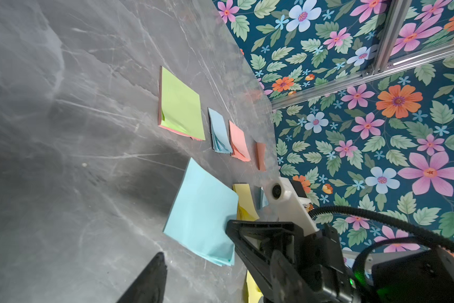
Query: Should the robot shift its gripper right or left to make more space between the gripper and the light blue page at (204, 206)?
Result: right
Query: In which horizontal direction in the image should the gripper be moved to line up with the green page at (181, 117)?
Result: left
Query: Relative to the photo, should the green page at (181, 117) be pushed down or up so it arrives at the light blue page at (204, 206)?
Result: down
